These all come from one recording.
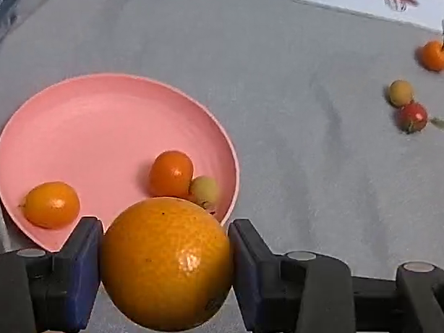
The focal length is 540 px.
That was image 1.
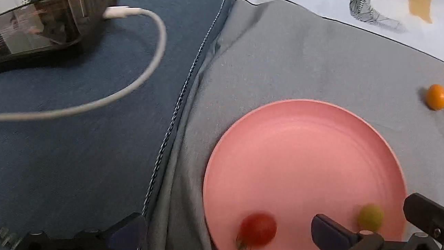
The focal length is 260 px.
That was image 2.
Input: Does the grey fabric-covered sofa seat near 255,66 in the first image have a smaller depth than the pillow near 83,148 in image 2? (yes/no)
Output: no
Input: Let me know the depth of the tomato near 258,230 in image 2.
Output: 197mm
